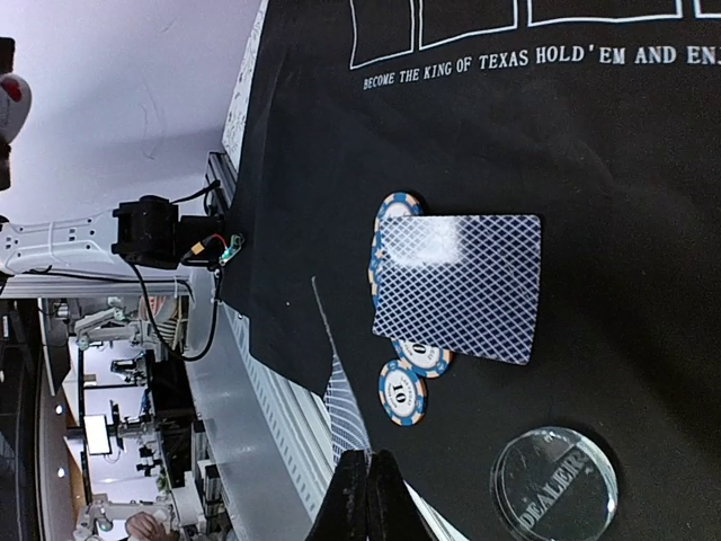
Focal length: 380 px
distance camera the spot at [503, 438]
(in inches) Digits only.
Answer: 6.1
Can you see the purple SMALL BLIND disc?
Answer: Nope
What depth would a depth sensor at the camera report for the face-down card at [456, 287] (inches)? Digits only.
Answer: 6.7
